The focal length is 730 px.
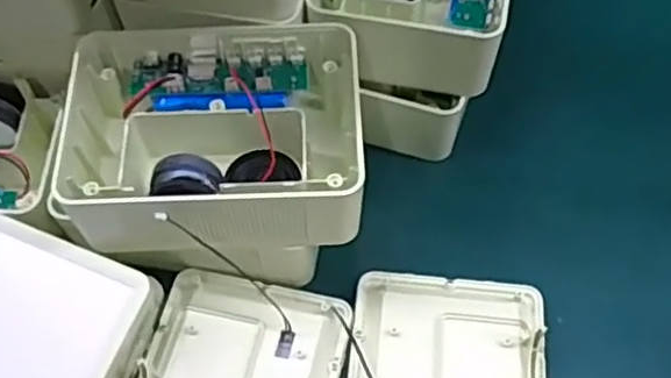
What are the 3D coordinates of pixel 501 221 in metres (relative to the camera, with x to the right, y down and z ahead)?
(0.097, 0.020, 0.424)

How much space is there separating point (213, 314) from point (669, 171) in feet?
0.93

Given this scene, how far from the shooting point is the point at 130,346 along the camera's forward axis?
368mm

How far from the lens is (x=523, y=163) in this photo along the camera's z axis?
44.5cm

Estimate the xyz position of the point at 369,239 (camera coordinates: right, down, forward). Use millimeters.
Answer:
(19, 29, 410)

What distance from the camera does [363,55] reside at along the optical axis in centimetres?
40.2

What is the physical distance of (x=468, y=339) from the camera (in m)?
0.37

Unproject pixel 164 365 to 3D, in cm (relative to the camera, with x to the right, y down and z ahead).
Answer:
(-8.7, 9.1, 36.2)

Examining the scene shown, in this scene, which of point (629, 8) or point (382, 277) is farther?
point (629, 8)

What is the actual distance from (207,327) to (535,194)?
207 millimetres

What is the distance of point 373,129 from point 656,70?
0.648 ft

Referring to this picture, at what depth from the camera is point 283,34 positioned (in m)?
0.38

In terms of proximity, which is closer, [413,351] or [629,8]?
[413,351]

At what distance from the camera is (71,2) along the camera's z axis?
367mm

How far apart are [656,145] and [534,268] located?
4.80 inches

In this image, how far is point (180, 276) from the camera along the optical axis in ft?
1.30

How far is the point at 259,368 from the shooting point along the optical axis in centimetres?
36.2

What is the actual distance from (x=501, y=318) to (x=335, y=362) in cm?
9.0

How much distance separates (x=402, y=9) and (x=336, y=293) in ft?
0.52

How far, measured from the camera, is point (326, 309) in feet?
1.24
